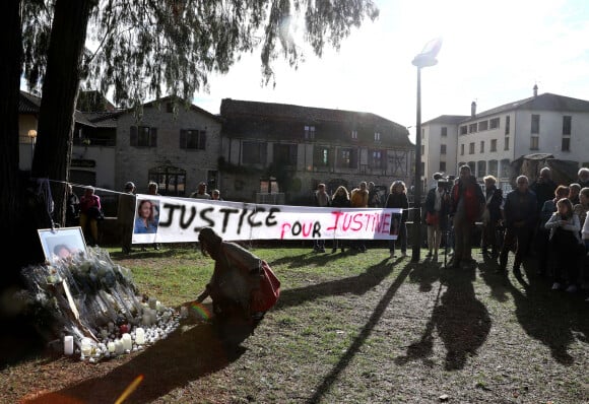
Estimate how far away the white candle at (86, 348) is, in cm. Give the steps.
Endpoints: (87, 337), (86, 356)
Physical size ≈ 17.7 cm
Size in the image = √((87 − 86)² + (356 − 337)²) = 19 px
Focal length ≈ 470 px
Depth = focal length × physical size / size in the image = 470 × 17.7 / 19 = 437.8 cm
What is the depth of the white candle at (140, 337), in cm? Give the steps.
Endpoints: (140, 327), (139, 345)
Physical size ≈ 17.7 cm
Size in the image = √((140 − 139)² + (345 − 327)²) = 18 px
Depth = focal length × physical size / size in the image = 470 × 17.7 / 18 = 462.2 cm
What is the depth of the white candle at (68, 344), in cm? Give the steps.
Endpoints: (68, 335), (68, 355)
Physical size ≈ 18.8 cm
Size in the image = 355 − 335 = 20 px
Depth = focal length × physical size / size in the image = 470 × 18.8 / 20 = 441.8 cm
